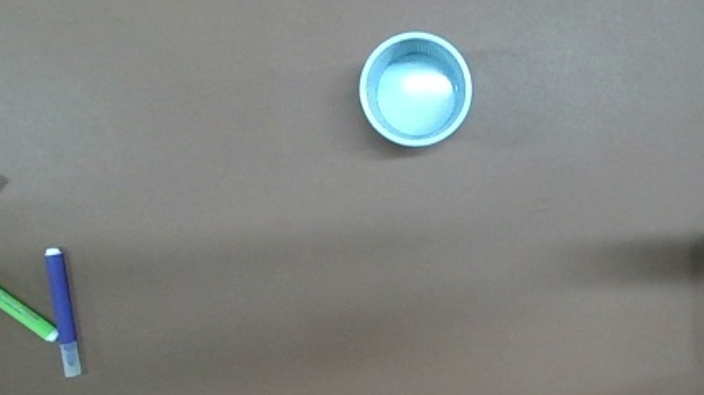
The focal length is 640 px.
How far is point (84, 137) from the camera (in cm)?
61.8
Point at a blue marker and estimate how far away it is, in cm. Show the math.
Pixel: (53, 255)
Edges: (53, 247), (73, 375)
Apparent span = √((73 − 53)² + (375 − 247)²) = 130 px
True span ≈ 13.4 cm
Depth = focal length × true span / apparent span = 640 × 13.4 / 130 = 66.0 cm
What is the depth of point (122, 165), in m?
0.622
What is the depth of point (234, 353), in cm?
64.9
